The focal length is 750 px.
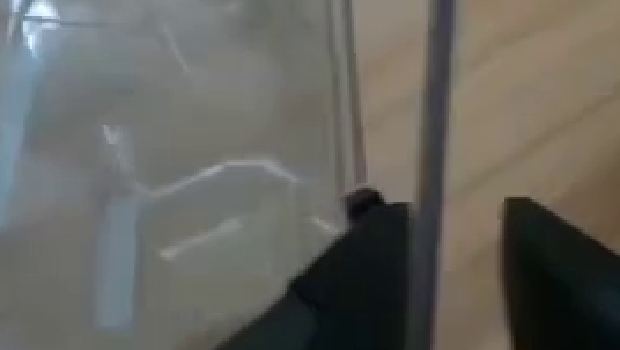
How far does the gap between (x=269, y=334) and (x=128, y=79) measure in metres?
0.228

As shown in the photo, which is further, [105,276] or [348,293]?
[105,276]

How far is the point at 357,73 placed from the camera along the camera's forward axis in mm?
291

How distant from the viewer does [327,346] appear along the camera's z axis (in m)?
0.066

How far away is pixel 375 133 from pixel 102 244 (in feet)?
0.342

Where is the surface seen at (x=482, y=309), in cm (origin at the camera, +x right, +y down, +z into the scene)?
(6.3, 4.9, 27.4)

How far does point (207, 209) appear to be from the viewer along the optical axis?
27.3cm

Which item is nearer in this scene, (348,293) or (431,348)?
(348,293)

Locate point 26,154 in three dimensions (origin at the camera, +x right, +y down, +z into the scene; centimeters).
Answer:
(-9.7, -0.8, 27.2)

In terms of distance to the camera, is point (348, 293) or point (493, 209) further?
point (493, 209)

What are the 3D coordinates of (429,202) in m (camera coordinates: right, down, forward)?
(0.045, 0.010, 0.281)

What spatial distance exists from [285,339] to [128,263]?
209 mm

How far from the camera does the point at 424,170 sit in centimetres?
28.5

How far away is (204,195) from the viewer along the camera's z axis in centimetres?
27.4

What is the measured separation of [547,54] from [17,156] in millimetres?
206

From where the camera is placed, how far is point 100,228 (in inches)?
10.57

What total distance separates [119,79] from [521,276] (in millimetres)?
219

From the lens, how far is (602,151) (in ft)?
0.961

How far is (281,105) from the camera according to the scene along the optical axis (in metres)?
0.285

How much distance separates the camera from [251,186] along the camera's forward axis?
0.276 meters

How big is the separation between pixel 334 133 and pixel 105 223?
0.086m
